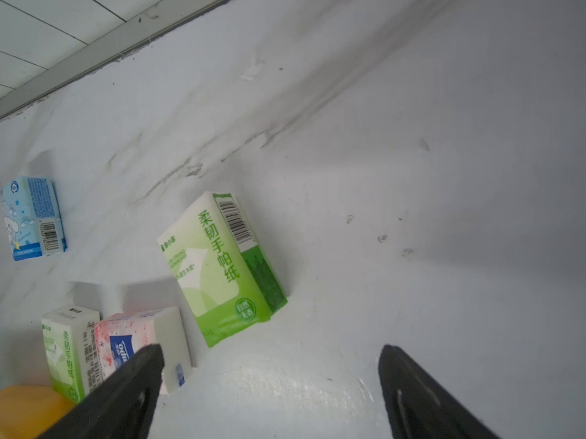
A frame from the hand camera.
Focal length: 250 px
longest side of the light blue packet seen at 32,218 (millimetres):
72
